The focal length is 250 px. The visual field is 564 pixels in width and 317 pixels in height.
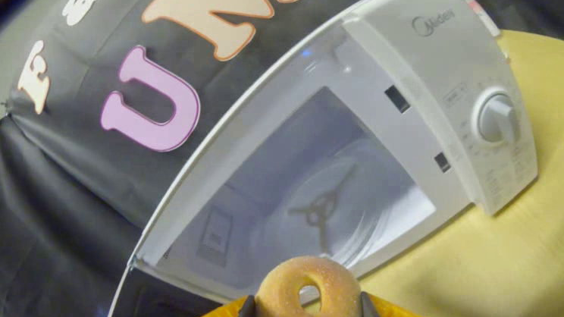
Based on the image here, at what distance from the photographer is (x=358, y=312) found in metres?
0.103

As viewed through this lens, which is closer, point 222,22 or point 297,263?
point 297,263

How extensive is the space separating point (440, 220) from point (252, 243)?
0.926ft

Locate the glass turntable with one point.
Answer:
[341, 211]

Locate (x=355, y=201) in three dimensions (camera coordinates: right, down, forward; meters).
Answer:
(0.097, 0.062, 0.303)

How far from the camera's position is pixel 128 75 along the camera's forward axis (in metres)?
0.485

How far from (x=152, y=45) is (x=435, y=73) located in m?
0.603

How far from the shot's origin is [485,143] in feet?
0.454

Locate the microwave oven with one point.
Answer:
(424, 70)

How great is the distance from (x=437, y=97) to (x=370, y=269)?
231mm

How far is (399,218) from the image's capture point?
0.233 metres

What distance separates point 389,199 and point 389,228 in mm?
45

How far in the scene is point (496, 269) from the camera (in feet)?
0.468

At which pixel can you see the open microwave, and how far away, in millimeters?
(349, 139), 383 millimeters

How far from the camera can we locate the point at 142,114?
0.525 metres

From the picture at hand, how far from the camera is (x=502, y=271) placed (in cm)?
13.4

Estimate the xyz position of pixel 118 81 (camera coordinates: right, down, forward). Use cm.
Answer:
(-41.2, -24.0, 48.5)

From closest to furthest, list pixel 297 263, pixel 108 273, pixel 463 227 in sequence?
pixel 297 263, pixel 463 227, pixel 108 273

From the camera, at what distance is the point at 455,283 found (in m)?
0.168

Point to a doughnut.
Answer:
(307, 315)
